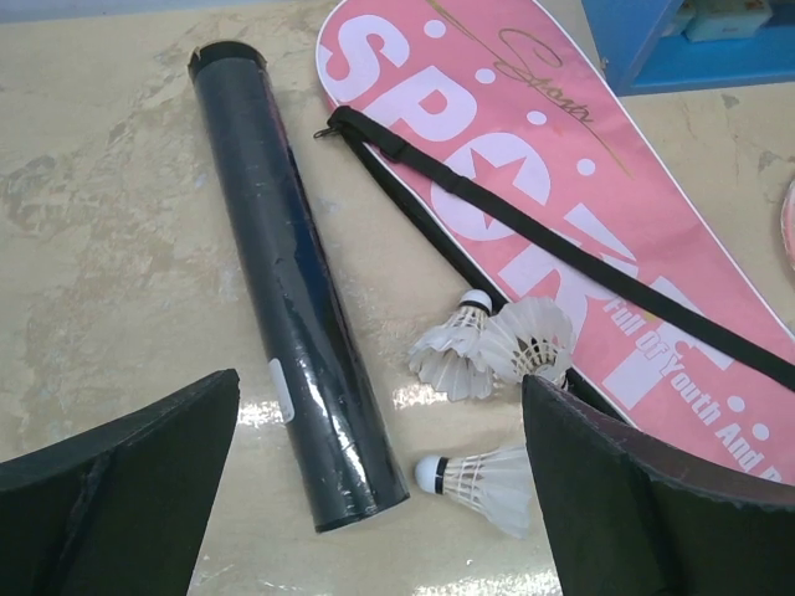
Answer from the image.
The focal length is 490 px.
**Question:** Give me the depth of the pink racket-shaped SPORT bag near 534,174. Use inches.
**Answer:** about 16.3 inches

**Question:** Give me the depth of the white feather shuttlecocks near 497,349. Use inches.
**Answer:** about 13.3 inches

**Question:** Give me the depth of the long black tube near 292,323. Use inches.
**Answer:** about 13.2 inches

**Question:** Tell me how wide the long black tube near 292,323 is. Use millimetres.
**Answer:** about 58 millimetres

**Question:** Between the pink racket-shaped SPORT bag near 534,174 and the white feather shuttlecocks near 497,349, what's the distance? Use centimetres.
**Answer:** about 16.8 centimetres

